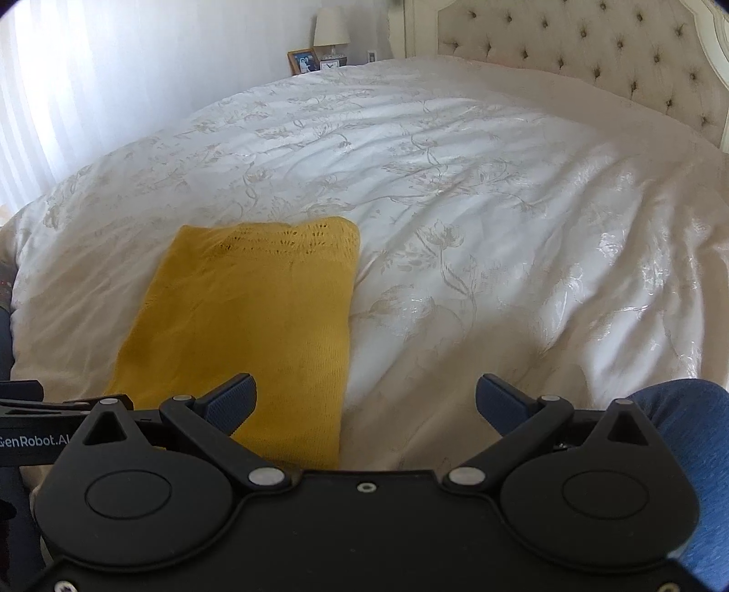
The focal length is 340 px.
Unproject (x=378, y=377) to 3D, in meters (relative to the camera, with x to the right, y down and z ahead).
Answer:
(0.008, 0.057, 0.247)

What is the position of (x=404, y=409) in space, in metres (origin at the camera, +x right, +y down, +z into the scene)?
(0.025, 0.075, 0.227)

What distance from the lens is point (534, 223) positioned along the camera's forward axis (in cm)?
37.9

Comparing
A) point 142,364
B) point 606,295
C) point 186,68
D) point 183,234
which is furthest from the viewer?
point 186,68

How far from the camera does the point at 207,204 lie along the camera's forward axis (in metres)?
0.441

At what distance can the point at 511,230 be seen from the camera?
36.8cm

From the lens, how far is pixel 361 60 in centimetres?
158.4

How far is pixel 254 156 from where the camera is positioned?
0.538 meters

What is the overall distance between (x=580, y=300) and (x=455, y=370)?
6.33 inches

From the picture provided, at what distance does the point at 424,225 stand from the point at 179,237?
27.5 centimetres

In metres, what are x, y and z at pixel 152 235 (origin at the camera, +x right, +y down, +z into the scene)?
(-0.293, -0.089, 0.391)

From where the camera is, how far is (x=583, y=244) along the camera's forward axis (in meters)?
0.339

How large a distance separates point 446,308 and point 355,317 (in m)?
0.078

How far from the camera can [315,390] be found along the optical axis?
0.731 feet

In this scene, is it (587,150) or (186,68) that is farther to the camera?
(186,68)

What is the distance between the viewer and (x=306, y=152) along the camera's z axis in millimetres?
533

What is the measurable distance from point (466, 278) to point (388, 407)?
14.7 cm

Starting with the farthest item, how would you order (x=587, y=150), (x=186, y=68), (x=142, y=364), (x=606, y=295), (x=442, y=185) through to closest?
(x=186, y=68)
(x=587, y=150)
(x=442, y=185)
(x=606, y=295)
(x=142, y=364)

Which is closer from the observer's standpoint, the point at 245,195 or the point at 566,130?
the point at 245,195

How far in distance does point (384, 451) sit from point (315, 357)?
8.2cm

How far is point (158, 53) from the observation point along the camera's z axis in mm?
999

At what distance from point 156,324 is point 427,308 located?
239 mm

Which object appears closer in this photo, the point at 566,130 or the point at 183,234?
the point at 183,234
